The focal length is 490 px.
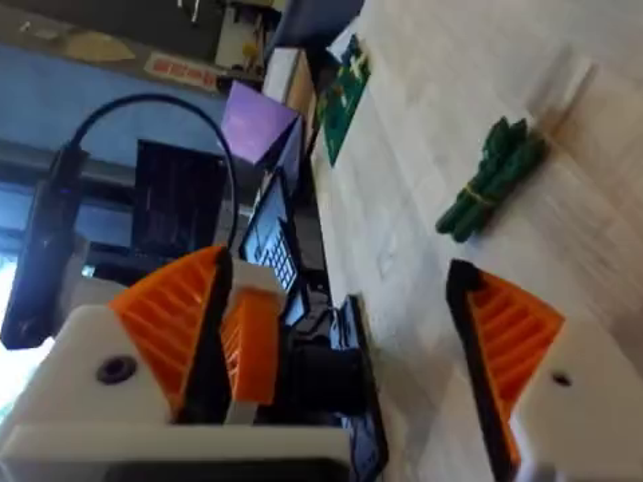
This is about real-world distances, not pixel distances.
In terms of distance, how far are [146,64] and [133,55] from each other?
0.09 meters

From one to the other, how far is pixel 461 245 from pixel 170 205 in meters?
1.75

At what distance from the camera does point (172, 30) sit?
4.73 meters

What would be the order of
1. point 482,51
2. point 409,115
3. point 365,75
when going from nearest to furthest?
1. point 482,51
2. point 409,115
3. point 365,75

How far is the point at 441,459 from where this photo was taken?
351 mm

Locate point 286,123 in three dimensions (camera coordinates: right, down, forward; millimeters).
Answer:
(-114, -378, 1576)

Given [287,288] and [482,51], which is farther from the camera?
[287,288]

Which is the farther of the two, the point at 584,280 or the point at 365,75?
the point at 365,75

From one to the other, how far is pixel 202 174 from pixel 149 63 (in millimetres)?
1574

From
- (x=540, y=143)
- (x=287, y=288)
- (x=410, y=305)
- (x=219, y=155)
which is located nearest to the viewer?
(x=540, y=143)

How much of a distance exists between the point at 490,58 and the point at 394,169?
0.570 feet

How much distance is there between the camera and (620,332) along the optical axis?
0.23 metres

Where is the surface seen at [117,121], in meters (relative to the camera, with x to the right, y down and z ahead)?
(-1.267, -0.747, 3.067)

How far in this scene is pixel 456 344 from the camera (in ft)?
1.18

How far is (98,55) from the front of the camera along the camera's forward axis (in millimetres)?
2972

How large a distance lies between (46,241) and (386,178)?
342mm

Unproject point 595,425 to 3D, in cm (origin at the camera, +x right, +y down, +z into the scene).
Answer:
(7.7, 5.2, 13.6)

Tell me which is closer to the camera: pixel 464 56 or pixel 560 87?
pixel 560 87

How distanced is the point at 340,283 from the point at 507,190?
34.0cm

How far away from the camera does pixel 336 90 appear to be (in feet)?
2.57

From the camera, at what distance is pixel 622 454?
12.7 cm

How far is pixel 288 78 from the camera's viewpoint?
1925mm

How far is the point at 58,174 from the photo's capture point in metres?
0.35
